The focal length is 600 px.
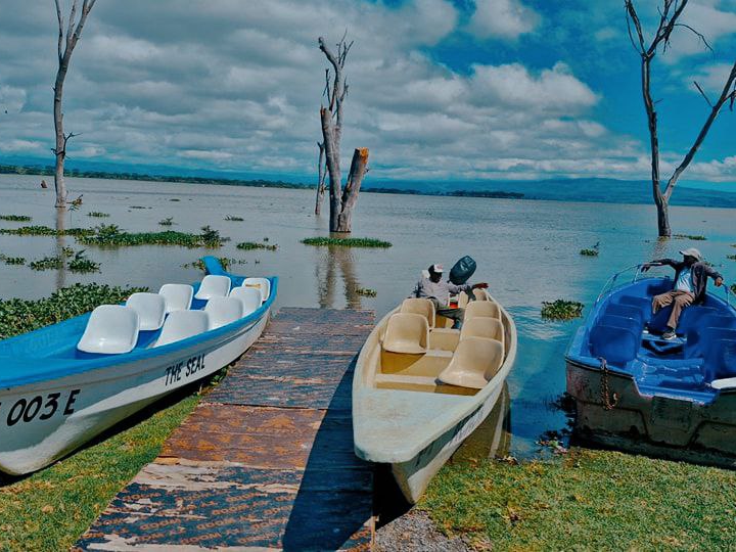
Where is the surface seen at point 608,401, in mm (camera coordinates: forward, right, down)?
(7637, 3064, 1593)

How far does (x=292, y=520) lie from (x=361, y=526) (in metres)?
0.63

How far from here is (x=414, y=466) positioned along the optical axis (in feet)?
18.3

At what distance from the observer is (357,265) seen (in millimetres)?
25354

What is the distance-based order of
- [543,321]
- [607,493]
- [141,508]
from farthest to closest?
[543,321] > [607,493] > [141,508]

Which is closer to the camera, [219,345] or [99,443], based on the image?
[99,443]

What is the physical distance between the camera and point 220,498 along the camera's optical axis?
576cm

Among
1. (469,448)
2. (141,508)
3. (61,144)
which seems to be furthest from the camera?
(61,144)

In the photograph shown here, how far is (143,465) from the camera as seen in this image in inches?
274

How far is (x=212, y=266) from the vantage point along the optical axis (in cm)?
1318

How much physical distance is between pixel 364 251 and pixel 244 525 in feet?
81.4

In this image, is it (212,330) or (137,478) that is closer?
(137,478)

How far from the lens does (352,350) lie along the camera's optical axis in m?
10.5

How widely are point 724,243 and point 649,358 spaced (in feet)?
137

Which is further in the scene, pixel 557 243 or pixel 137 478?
pixel 557 243

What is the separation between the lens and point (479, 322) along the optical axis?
32.4ft

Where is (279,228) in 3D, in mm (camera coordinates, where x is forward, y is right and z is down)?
(42287, -6170, -3320)

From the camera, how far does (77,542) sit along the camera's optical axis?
5097 millimetres

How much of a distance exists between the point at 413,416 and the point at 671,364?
6.27m

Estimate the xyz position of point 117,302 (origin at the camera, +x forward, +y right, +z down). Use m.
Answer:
(14.07, -5.81, 0.60)

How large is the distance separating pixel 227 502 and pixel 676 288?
36.4ft

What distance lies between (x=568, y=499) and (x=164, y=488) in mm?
4197

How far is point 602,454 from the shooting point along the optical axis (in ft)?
25.5
